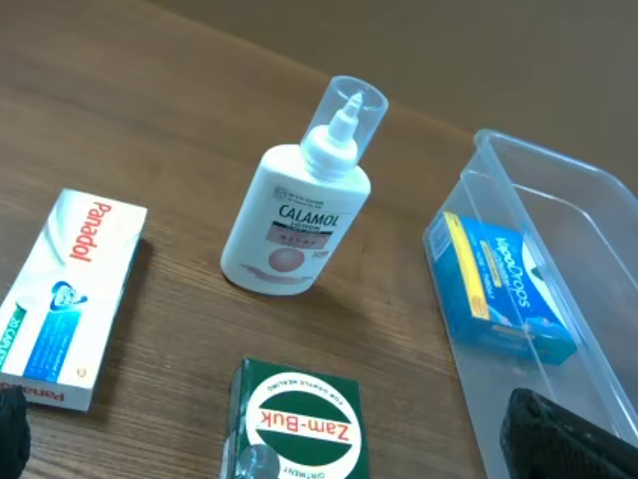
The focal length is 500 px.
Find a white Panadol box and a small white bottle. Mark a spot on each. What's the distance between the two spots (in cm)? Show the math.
White Panadol box: pixel (40, 353), depth ~ 21.3 cm
Small white bottle: pixel (309, 190), depth ~ 25.1 cm
Offset across the image ~ 14.1 cm
Depth offset = 25.1 - 21.3 = 3.8 cm
Straight-line distance = sqrt(offset across the image**2 + depth offset**2) = sqrt(14.1**2 + 3.8**2) = 14.6 cm
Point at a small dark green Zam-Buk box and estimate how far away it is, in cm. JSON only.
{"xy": [295, 446], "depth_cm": 22.0}
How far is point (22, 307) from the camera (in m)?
0.225
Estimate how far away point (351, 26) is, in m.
0.554
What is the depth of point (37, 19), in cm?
46.1
